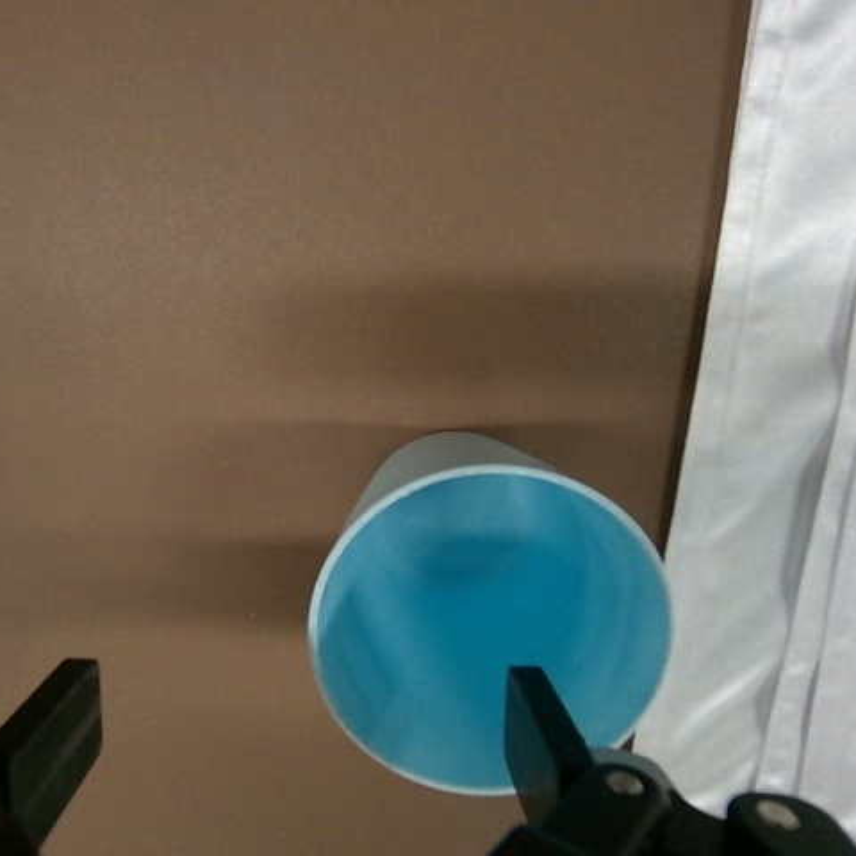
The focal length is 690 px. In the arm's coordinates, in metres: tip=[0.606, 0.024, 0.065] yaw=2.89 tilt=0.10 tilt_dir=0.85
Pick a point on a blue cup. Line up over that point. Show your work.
Blue cup: at (478, 562)
Spot straight below the gripper: (325, 586)
Error right in the image: about 0.050 m
Error up in the image: about 0.009 m
Image right, in the arm's axes = (cos(yaw), sin(yaw)) = (cos(2.89), sin(2.89)) = (-0.969, 0.249)
Image up, in the arm's axes = (-sin(yaw), cos(yaw)) = (-0.249, -0.969)
Move = error right * image right + error up * image up = 0.050 * (-0.969, 0.249) + 0.009 * (-0.249, -0.969) = (-0.051, 0.004) m
New position = tip + move = (0.606, 0.024) + (-0.051, 0.004) = (0.555, 0.028) m
Length of the move = sqrt((-0.051)^2 + 0.004^2) = 0.051 m
Lined up before the move (within 0.02 m)? 0.051 >= 0.02, so no
